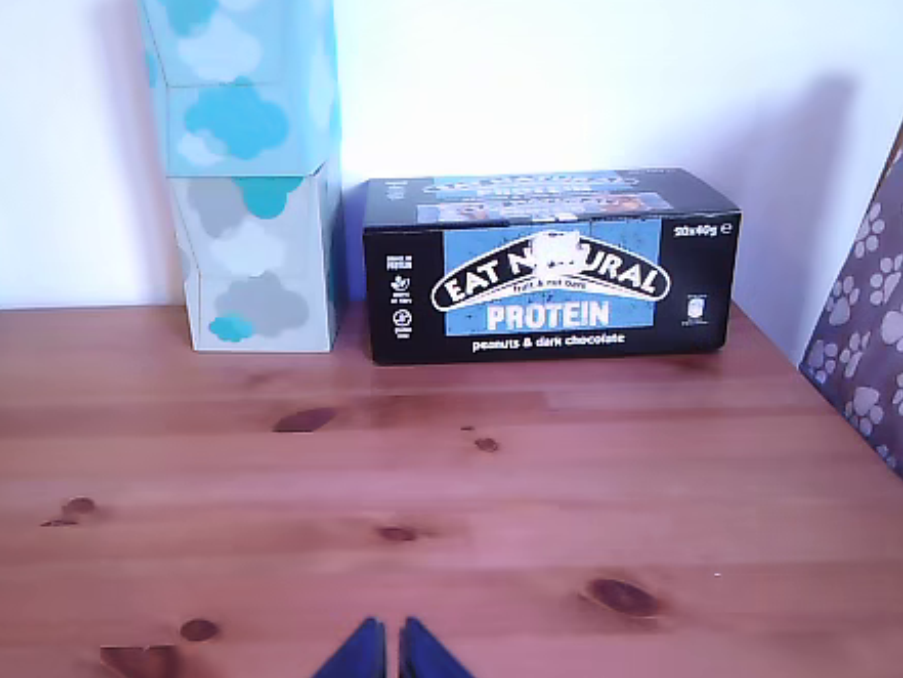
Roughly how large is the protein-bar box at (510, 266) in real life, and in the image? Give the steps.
Actual size: about 22.8 cm
Opposite edges: (366, 272), (733, 258)
Size in the image = sqrt((733 - 366)^2 + (272 - 258)^2) = 367 px
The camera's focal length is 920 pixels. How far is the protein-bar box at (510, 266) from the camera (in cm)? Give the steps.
Distance = focal length * actual size / size in the image = 920 * 22.8 / 367 = 57.2 cm
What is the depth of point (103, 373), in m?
0.62
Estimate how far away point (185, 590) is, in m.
0.41
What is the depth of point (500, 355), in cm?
61.0
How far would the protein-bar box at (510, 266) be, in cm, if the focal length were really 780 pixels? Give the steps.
Distance = focal length * actual size / size in the image = 780 * 22.8 / 367 = 48.5 cm
